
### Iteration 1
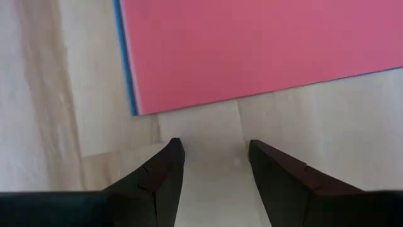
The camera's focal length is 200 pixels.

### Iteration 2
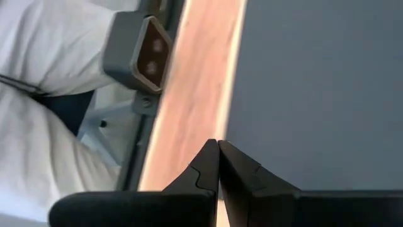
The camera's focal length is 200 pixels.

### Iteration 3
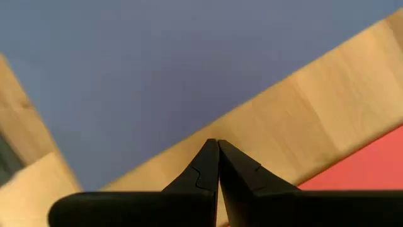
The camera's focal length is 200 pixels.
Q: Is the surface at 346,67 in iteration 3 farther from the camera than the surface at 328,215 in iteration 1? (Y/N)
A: Y
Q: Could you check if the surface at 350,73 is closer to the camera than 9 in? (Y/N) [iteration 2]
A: Y
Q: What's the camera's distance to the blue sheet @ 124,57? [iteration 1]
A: 4.4 in
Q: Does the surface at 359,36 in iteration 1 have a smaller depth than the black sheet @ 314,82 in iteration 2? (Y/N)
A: Y
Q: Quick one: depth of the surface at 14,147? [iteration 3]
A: 4.3 in
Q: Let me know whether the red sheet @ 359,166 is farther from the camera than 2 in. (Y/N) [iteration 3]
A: Y
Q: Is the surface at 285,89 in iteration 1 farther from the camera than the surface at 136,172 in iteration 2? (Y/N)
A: N
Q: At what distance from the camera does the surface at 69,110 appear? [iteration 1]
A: 4.3 in
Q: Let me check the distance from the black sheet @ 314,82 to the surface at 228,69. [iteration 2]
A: 2.6 in
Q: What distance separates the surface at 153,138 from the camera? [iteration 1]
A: 4.4 in
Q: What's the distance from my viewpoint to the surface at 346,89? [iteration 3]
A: 4.4 in
